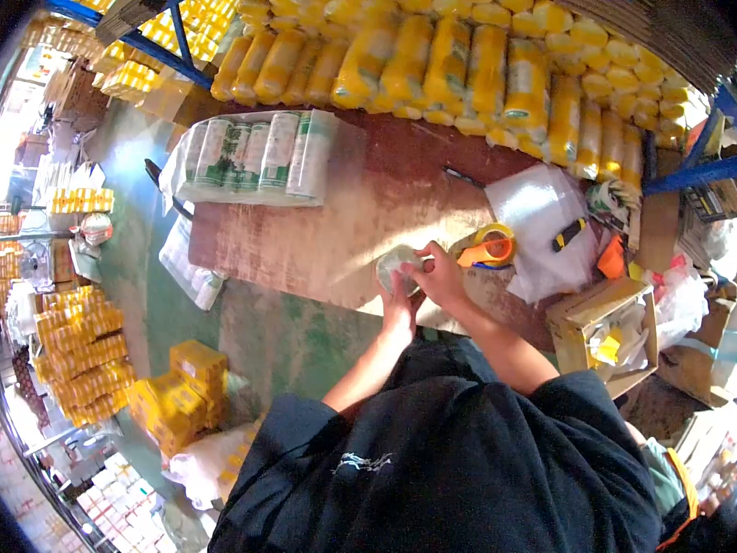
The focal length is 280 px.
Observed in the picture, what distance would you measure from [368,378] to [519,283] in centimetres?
51.7

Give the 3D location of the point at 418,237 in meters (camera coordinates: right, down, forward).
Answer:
(0.136, -0.106, 0.758)

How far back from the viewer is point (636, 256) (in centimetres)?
61.6

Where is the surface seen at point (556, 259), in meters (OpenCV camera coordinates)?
(0.540, -0.050, 0.684)

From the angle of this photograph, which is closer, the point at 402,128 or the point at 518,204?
the point at 518,204

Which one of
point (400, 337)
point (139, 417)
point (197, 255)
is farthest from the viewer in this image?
point (139, 417)

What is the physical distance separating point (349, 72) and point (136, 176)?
2.522 meters

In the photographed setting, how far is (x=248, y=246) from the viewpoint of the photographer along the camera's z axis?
88.2 cm

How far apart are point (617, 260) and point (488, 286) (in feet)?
1.505

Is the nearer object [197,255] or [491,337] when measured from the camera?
[491,337]

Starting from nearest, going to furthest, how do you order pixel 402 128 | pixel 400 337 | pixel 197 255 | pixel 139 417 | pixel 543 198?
pixel 400 337 < pixel 543 198 < pixel 402 128 < pixel 197 255 < pixel 139 417

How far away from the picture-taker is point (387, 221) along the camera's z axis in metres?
0.803

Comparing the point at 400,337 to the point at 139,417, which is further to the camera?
the point at 139,417

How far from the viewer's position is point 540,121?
1.648 feet

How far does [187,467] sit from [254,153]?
1.726 metres

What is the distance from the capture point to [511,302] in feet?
2.387

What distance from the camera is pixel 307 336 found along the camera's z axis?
5.831ft

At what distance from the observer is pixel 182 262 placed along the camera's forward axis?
1.408 meters

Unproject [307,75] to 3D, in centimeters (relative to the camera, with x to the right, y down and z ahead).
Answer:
(-18.7, -60.3, 68.4)

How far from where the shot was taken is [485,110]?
0.546 metres

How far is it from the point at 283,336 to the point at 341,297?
3.833ft

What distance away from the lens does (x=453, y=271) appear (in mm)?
487

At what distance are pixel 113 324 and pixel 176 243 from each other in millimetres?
1629
